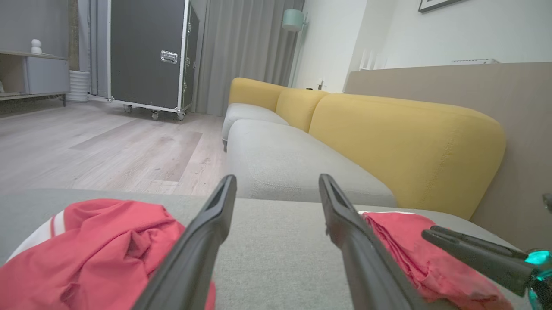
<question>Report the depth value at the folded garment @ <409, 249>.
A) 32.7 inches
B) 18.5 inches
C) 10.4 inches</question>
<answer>C</answer>
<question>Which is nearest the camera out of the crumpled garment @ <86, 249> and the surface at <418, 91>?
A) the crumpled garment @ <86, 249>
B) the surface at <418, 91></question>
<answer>A</answer>
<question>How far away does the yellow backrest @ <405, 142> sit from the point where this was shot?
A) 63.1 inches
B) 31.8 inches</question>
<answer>B</answer>
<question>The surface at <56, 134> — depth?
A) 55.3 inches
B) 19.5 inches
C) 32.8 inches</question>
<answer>A</answer>
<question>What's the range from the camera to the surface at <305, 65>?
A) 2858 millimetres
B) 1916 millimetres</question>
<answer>A</answer>
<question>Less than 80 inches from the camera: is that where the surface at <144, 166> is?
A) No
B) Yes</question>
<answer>B</answer>
